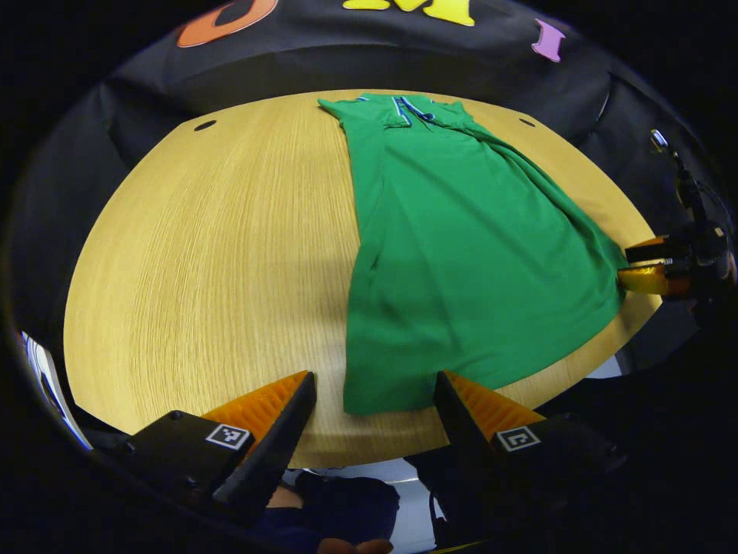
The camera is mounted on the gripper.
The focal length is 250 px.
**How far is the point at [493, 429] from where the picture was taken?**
Roughly 7.0 cm.

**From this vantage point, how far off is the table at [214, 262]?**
Roughly 16.8 cm.

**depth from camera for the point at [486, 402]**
Roughly 9.4 cm.

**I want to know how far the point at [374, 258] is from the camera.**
Roughly 17.3 cm.

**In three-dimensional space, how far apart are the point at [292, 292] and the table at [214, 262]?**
Roughly 7.6 cm.

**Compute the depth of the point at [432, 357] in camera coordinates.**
Roughly 14.1 cm.

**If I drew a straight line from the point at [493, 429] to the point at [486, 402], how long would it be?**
Roughly 2.4 cm.

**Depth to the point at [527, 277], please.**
Roughly 17.0 cm.

